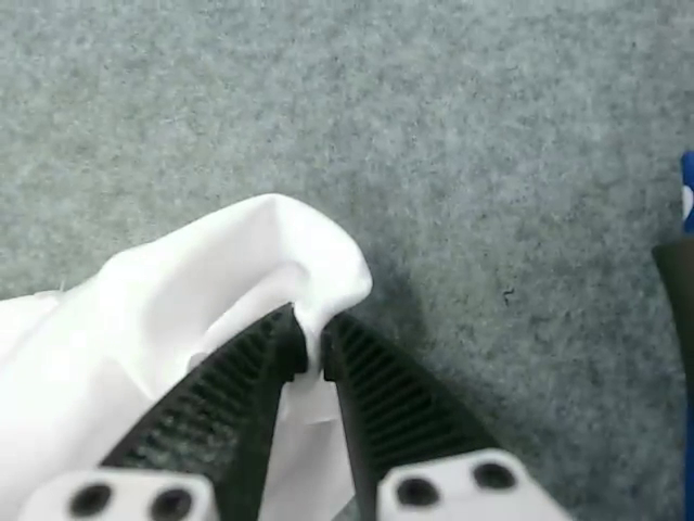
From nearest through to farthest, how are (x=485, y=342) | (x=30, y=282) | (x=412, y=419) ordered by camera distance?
1. (x=412, y=419)
2. (x=485, y=342)
3. (x=30, y=282)

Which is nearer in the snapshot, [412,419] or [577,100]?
[412,419]

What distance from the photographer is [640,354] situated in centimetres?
12.6

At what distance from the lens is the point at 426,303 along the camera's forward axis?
138mm

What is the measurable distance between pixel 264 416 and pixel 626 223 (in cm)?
10.5

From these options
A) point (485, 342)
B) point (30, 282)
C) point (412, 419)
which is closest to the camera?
point (412, 419)

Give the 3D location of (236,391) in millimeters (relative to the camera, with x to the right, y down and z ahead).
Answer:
(-21, 27, 98)

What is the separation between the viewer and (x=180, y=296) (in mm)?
135

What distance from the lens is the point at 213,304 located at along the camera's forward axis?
13.7 centimetres

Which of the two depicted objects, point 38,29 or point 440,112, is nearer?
point 440,112

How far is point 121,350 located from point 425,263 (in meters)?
0.088

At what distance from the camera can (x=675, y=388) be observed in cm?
12.3

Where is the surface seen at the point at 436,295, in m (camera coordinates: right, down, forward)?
(0.027, 0.011, 0.137)

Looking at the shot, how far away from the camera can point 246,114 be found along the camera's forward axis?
0.157 meters

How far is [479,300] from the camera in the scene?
135 mm

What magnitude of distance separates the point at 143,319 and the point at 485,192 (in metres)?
0.101

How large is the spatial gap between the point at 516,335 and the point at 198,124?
11.6 cm

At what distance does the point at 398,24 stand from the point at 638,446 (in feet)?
0.441

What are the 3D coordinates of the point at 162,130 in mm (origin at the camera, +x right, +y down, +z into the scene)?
(-58, -41, 162)

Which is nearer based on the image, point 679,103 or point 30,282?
point 679,103

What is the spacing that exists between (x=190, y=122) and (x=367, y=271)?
8.0cm

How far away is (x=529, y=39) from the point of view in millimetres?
144

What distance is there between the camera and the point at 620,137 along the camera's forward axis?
13.5 centimetres
